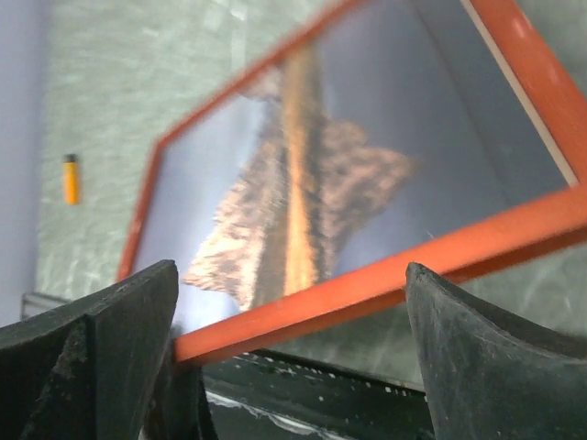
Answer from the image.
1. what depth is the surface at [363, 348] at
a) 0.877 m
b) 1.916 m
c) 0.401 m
c
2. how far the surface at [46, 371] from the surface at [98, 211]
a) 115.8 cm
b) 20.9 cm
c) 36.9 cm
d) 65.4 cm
d
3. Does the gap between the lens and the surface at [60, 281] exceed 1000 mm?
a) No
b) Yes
a
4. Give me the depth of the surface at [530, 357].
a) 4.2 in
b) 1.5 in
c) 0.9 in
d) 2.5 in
d
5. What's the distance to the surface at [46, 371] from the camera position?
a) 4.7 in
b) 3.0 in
b
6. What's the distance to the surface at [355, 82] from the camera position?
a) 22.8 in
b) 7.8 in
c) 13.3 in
c
